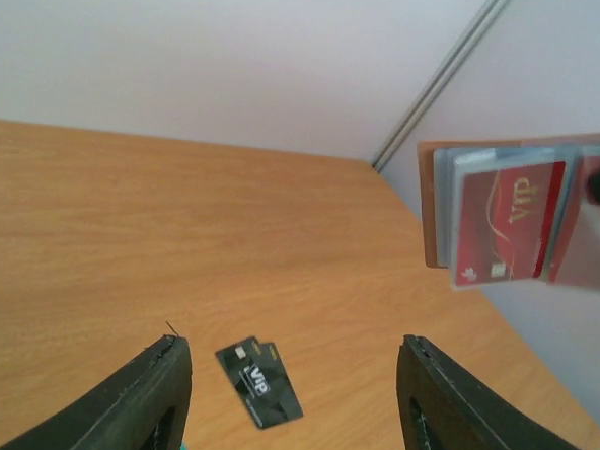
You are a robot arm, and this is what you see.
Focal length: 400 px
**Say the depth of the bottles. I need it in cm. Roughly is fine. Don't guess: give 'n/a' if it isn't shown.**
n/a

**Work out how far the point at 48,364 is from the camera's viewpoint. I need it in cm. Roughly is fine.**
32 centimeters

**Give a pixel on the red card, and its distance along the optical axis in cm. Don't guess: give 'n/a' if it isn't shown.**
508,231, 24 centimeters

